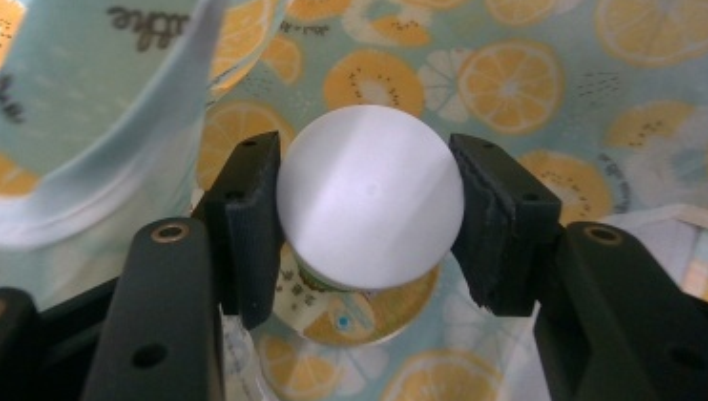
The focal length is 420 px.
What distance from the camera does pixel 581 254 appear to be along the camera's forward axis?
0.229 ft

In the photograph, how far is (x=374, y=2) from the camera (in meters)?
0.216

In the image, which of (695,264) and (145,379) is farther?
(695,264)

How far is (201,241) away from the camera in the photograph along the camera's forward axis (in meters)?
0.071

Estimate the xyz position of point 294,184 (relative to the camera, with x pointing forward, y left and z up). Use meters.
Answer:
(0.083, 0.012, 0.003)

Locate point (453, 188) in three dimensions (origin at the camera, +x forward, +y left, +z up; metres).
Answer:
(0.086, -0.020, 0.003)

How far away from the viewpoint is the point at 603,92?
19.2 centimetres

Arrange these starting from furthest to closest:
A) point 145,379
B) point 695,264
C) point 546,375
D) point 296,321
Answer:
point 695,264 > point 296,321 > point 546,375 > point 145,379

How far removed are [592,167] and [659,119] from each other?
0.103ft

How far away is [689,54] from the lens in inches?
6.81

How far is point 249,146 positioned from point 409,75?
0.126m

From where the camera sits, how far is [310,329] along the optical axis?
14.3cm

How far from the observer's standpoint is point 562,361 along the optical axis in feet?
0.232

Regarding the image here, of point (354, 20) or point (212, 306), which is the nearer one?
point (212, 306)

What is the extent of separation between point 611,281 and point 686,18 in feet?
0.545

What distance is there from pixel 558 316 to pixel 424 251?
0.026m

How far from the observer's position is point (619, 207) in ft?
0.613

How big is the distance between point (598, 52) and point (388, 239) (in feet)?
0.562

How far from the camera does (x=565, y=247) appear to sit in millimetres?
74

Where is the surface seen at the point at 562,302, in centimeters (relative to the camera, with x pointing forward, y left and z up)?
(7.4, -3.6, -1.8)

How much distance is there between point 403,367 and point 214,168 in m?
0.115

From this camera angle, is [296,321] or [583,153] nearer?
[296,321]

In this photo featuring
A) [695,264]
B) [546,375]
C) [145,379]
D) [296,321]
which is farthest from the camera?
[695,264]
